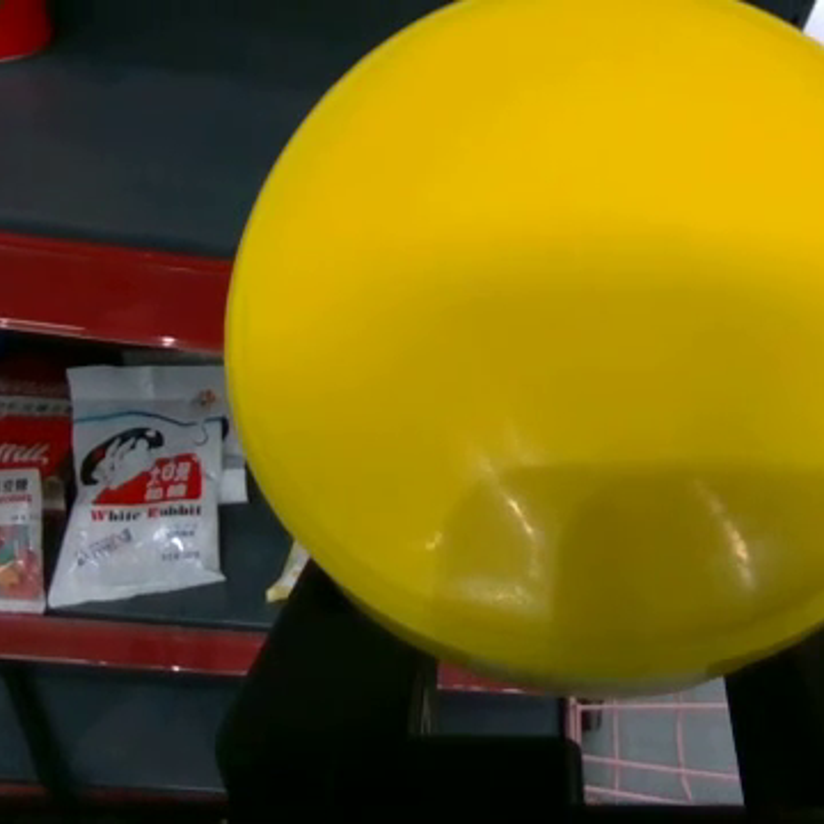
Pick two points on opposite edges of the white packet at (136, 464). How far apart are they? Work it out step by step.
Actual size ~ 20.9 cm
Endpoints: (136, 369), (136, 593)
Size in pixels = 593 - 369 = 224 px
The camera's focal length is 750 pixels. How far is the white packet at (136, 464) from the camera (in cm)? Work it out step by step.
Distance from the camera = focal length * actual size / size in pixels = 750 * 20.9 / 224 = 70.0 cm
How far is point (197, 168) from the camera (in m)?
0.345
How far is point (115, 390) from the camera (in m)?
0.695
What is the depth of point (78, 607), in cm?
63.0
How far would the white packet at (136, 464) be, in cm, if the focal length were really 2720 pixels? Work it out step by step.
Distance from the camera = focal length * actual size / size in pixels = 2720 * 20.9 / 224 = 253.8 cm
